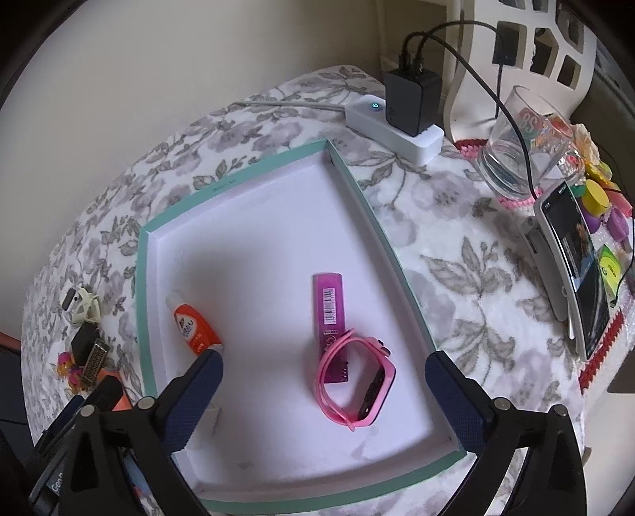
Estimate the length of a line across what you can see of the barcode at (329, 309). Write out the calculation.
Real span ≈ 2.6 cm
Edges: (328, 288), (330, 324)
Span in pixels = sqrt((330 - 328)^2 + (324 - 288)^2) = 36 px
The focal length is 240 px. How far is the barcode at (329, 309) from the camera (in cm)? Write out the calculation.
Depth = focal length * real span / span in pixels = 240 * 2.6 / 36 = 17.3 cm
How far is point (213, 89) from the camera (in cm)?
31.0
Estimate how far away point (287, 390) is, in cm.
16.9
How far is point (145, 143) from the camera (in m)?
0.327
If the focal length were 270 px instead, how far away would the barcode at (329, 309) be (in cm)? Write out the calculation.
Depth = focal length * real span / span in pixels = 270 * 2.6 / 36 = 19.5 cm
